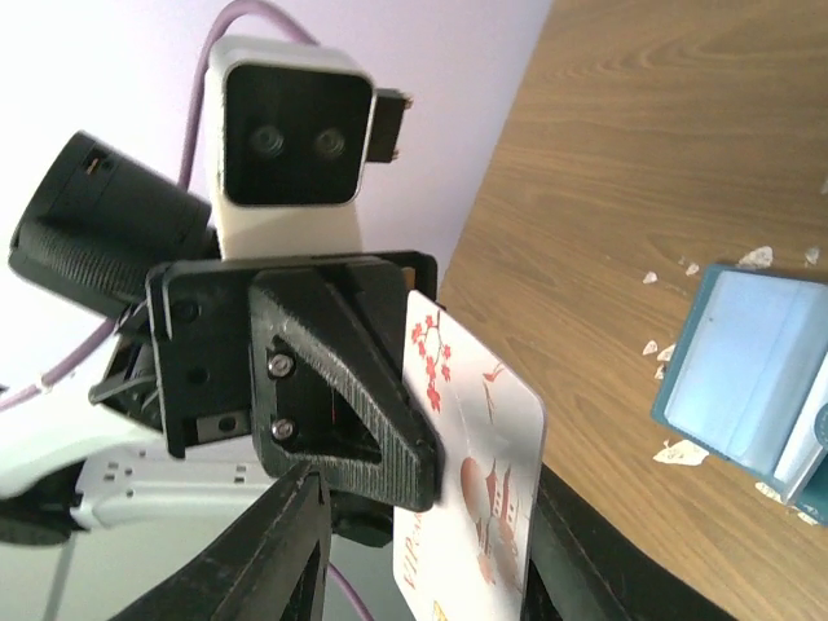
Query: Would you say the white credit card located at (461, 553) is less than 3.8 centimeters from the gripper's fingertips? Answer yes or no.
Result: yes
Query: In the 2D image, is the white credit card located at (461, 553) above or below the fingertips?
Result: below
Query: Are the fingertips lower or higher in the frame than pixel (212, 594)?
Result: higher
